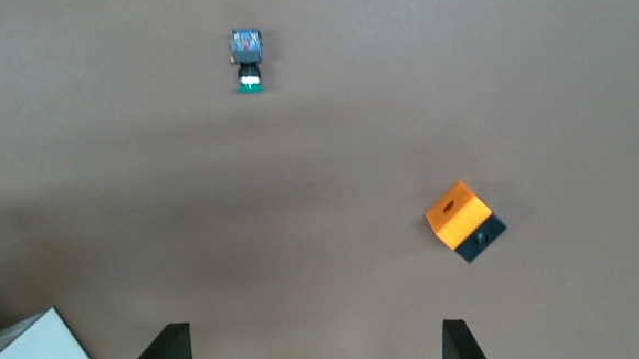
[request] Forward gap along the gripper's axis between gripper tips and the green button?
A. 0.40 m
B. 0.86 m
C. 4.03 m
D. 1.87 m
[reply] A. 0.40 m
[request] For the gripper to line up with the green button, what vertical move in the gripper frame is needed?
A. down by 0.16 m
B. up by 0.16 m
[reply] B. up by 0.16 m
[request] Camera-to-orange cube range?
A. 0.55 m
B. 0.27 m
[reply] A. 0.55 m
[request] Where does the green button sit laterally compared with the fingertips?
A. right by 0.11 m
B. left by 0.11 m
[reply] B. left by 0.11 m
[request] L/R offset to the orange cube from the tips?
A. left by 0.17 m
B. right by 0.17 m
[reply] B. right by 0.17 m
